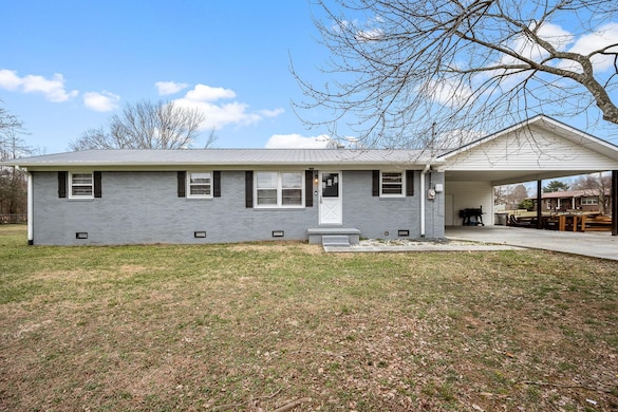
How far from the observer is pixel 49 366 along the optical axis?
2737 mm

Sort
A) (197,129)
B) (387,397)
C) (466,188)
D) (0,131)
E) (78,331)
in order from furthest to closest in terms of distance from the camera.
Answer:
(197,129) → (466,188) → (0,131) → (78,331) → (387,397)

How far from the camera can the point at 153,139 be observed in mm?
26115

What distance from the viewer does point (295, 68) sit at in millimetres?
4006

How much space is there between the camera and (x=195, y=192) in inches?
420

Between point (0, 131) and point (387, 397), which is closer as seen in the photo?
point (387, 397)

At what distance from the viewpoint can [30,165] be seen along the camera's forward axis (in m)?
10.1

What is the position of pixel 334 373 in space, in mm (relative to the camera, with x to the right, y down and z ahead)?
(217, 1407, 2491)

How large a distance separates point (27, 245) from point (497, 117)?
13933mm

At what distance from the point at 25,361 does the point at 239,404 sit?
86.0 inches

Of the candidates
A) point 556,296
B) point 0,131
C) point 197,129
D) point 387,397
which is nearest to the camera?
point 387,397

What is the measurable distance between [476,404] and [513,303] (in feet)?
8.55

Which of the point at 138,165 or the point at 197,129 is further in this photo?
the point at 197,129

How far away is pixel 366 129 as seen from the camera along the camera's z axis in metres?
4.25

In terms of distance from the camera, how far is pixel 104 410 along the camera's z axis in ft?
7.03

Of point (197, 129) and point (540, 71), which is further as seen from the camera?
point (197, 129)

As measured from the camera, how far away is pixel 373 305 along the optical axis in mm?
4054

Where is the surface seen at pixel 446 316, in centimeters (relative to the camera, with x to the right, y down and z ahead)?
(171, 137, 364)

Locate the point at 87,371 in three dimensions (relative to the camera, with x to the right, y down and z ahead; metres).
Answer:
(-1.90, 1.43, 2.64)

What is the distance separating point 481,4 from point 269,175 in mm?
8148

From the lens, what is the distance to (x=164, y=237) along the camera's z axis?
10.6m

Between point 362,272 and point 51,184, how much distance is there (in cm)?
1106

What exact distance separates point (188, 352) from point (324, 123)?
10.4ft
